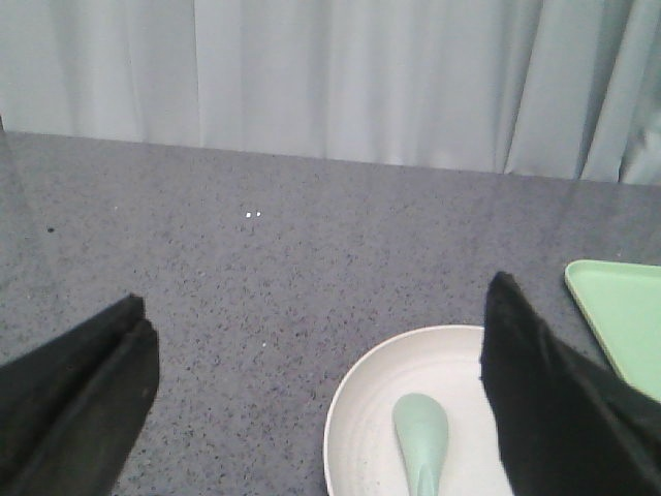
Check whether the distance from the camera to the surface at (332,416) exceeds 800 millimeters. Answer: No.
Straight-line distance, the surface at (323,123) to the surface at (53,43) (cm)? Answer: roughly 37.1 centimeters
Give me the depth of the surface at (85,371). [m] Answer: Roughly 0.079 meters from the viewpoint.
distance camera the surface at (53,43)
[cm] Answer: It's roughly 67.3 centimeters from the lens.
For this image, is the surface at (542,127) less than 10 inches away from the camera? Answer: No.
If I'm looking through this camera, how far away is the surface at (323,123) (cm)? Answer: It's 71.9 centimeters away.
